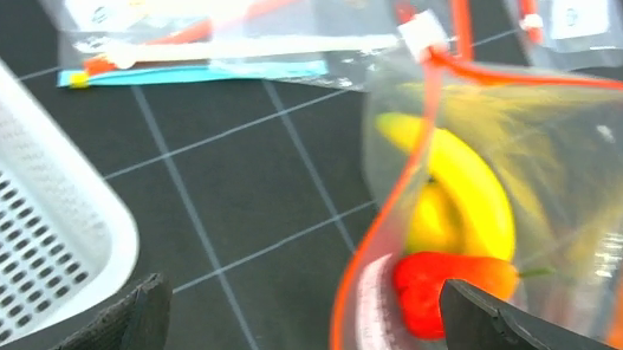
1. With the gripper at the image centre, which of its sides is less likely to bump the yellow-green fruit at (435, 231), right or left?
Left
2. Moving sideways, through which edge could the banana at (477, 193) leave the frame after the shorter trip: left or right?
Right
